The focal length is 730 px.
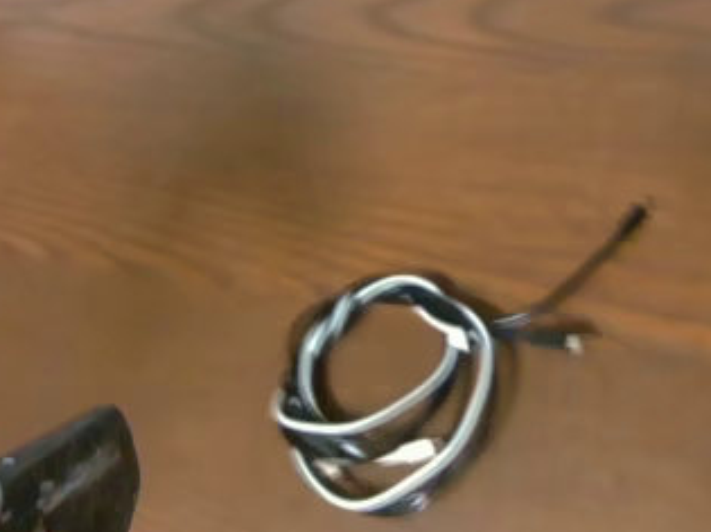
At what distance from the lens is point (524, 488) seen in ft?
1.270

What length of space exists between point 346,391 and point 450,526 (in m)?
0.103

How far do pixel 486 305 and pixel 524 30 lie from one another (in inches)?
8.41

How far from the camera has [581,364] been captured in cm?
39.9

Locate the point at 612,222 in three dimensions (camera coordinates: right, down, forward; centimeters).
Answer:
(15.5, -2.6, 42.4)

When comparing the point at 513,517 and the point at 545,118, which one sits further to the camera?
the point at 545,118

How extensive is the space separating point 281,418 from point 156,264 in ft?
0.601

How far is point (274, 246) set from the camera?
52.9 centimetres

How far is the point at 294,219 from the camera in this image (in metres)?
0.531

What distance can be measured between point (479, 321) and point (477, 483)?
8.9 cm

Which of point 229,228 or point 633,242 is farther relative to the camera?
point 229,228

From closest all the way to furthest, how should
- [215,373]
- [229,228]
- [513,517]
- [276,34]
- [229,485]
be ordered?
[513,517]
[229,485]
[215,373]
[229,228]
[276,34]

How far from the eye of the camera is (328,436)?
43.3cm

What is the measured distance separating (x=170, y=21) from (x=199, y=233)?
0.792ft

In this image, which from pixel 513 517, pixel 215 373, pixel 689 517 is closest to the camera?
pixel 689 517

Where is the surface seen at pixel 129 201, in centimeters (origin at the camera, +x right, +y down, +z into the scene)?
(-17.2, -5.2, 61.0)

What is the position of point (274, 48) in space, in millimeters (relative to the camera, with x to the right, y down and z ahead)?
(-65, -181, 617)

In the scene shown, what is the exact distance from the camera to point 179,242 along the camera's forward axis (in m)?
0.568

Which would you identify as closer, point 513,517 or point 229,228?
point 513,517

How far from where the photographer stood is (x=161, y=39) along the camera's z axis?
684 millimetres

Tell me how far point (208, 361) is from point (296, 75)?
9.19 inches

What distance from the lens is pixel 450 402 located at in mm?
425

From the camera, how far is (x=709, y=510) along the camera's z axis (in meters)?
0.342
